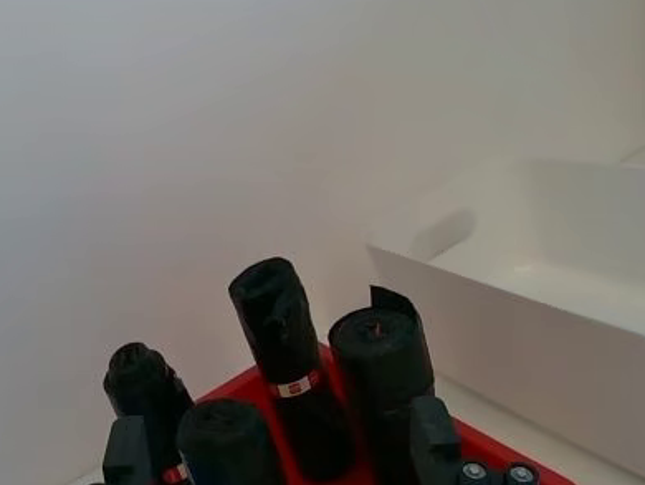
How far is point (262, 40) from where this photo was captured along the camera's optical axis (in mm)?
536

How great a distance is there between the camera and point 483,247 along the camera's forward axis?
0.631 metres

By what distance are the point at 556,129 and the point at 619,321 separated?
293 millimetres

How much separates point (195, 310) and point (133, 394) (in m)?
0.209

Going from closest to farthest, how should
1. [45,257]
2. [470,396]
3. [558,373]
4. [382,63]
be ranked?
[558,373] → [45,257] → [470,396] → [382,63]

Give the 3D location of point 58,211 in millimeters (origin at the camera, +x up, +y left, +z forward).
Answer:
(23, 196, 467)

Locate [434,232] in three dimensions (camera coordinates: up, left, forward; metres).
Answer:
(0.010, -0.098, 0.599)

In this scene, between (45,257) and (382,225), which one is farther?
(382,225)

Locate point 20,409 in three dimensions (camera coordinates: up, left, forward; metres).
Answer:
(-0.128, 0.231, 0.482)

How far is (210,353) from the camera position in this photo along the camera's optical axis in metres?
0.572

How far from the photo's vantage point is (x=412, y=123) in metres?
0.648

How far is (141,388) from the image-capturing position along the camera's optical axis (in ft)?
1.138

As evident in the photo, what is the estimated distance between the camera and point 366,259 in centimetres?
65.0

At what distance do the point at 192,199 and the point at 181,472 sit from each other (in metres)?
0.232

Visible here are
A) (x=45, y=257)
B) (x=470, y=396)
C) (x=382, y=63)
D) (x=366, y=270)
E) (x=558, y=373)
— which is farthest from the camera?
(x=366, y=270)

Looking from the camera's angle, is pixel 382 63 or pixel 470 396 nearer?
pixel 470 396

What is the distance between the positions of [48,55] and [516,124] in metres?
0.501

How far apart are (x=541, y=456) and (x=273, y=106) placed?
333 millimetres

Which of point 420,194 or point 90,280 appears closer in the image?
point 90,280

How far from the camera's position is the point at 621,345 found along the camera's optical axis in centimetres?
36.8

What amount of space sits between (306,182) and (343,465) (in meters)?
0.250

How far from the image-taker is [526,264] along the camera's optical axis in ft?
2.121

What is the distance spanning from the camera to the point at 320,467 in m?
0.449
